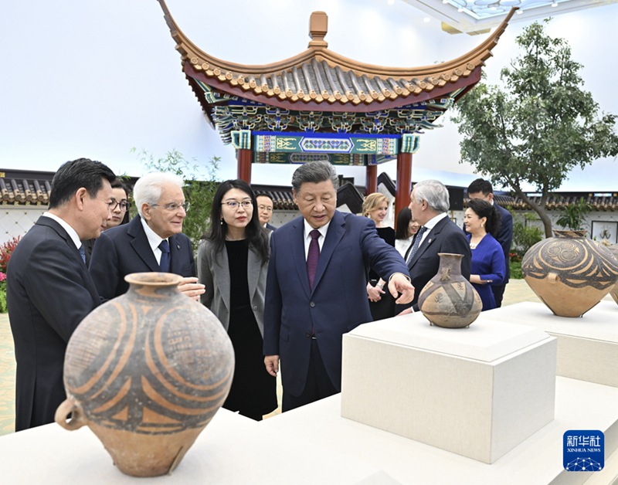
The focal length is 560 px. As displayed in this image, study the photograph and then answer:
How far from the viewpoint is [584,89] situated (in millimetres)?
14500

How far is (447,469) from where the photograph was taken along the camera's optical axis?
154 centimetres

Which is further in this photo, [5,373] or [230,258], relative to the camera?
[5,373]

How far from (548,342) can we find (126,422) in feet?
4.81

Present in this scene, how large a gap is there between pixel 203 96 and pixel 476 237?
158 inches

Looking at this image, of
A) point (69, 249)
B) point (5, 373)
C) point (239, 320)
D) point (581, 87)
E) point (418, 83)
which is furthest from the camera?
point (581, 87)

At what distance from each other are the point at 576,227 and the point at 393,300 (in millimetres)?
11618

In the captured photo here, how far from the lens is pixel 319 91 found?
6.63 m

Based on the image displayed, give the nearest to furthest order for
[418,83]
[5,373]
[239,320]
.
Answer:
[239,320]
[5,373]
[418,83]

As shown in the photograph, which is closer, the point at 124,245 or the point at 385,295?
the point at 124,245

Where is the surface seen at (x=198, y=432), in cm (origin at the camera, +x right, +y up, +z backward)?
(-21, -35, -103)

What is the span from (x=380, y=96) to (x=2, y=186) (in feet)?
16.6

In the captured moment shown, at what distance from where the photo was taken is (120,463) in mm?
1041

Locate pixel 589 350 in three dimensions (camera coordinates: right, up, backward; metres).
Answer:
(1.16, -0.45, -2.29)

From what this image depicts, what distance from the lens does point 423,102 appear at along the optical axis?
21.4 feet

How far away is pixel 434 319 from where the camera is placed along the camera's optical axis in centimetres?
191

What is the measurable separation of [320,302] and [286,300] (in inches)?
6.9

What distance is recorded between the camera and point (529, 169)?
1203 centimetres

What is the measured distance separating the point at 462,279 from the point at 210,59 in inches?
190

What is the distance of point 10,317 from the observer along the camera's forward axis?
1.71 meters

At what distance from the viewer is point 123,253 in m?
2.27

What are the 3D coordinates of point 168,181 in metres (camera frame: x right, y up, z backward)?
(-0.59, 0.26, -2.31)

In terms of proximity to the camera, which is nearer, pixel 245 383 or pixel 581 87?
pixel 245 383
